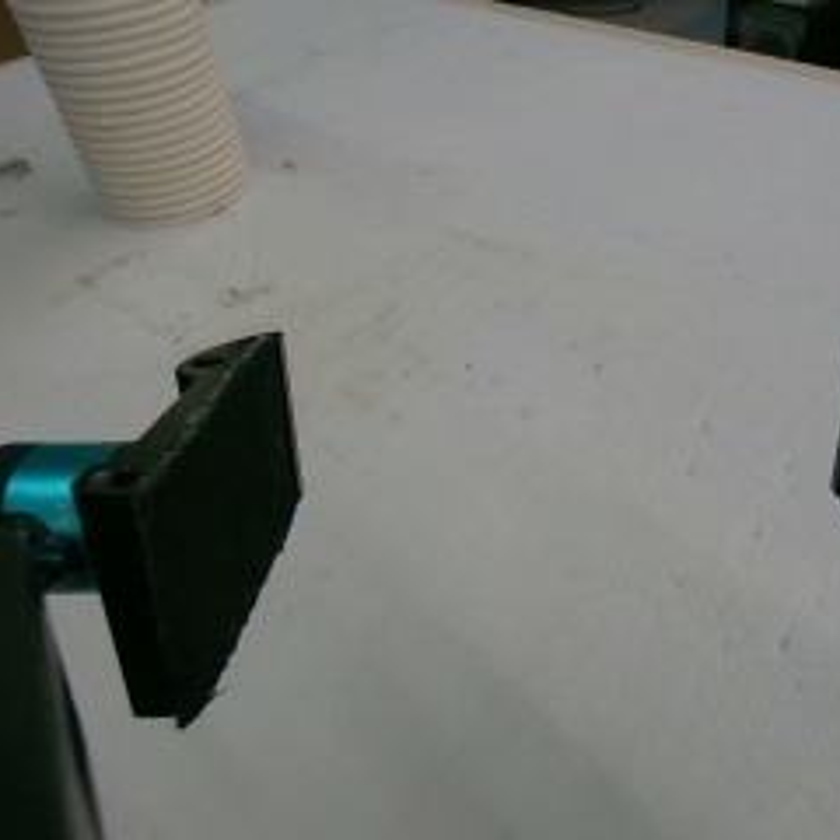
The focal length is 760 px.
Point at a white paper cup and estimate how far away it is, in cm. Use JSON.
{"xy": [124, 50], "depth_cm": 30.4}
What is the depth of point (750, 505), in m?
0.21
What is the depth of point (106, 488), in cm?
7.2
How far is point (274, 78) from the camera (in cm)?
48.1
